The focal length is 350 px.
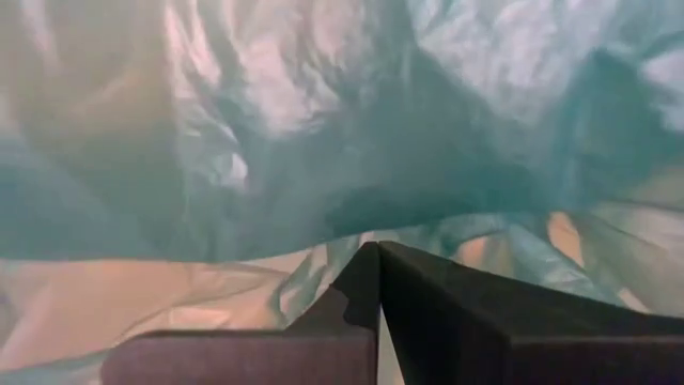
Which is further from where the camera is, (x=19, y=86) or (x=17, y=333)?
(x=17, y=333)

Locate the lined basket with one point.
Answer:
(363, 160)

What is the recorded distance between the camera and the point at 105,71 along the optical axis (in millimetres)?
235

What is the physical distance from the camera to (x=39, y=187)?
250 millimetres

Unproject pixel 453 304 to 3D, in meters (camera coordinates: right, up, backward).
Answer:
(0.018, -0.018, -0.056)

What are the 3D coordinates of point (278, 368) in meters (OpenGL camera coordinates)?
(-0.007, -0.019, -0.037)

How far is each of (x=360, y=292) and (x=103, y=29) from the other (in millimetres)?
261

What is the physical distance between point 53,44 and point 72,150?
7.0cm

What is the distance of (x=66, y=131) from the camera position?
0.794 ft

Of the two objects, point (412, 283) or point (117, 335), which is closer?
point (412, 283)

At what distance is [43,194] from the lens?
0.252m

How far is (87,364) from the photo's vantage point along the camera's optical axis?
0.263 meters

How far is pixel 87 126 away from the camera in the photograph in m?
0.242

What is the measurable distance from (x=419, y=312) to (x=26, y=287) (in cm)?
33.2

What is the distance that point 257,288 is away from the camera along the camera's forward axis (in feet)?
0.831

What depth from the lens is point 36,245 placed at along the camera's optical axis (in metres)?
0.262

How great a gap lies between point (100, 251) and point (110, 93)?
114mm

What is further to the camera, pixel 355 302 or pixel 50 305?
pixel 50 305
